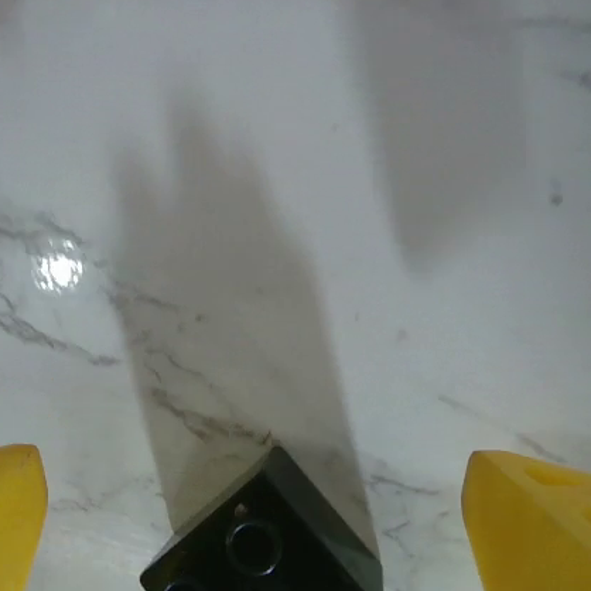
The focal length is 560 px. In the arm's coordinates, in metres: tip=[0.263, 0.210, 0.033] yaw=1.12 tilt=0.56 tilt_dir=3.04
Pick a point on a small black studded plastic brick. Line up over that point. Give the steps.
Small black studded plastic brick: pixel (272, 540)
Spot straight below the gripper: (255, 477)
Offset right in the picture: about 0.003 m
Offset up in the picture: about -0.009 m
Picture right, in the arm's axes = (cos(yaw), sin(yaw)) = (cos(1.12), sin(1.12)) = (0.436, 0.900)
Picture up, in the arm's axes = (-sin(yaw), cos(yaw)) = (-0.900, 0.436)
Move = offset right * picture right + offset up * picture up = 0.003 * (0.436, 0.900) + (-0.009) * (-0.900, 0.436) = (0.009, -0.001) m
Target = tip + move = (0.263, 0.210) + (0.009, -0.001) = (0.272, 0.209) m
Length of the move = sqrt(0.009^2 + (-0.001)^2) = 0.009 m
Lined up already (within 0.02 m)? 0.009 < 0.02, so yes
